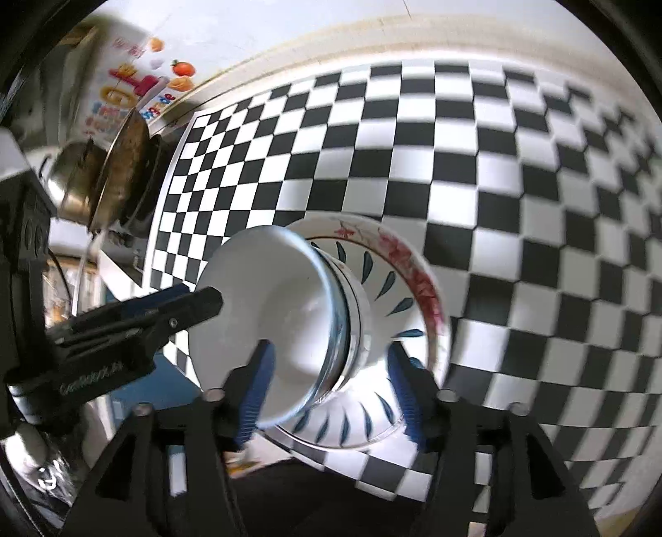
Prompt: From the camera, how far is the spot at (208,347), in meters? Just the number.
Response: 0.154

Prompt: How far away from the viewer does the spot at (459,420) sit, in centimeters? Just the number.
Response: 6.3

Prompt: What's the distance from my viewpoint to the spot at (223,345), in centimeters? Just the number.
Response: 15.6

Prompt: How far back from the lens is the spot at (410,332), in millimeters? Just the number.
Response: 179

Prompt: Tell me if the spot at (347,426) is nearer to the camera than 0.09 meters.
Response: no

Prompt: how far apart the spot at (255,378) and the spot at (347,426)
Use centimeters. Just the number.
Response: 14.2

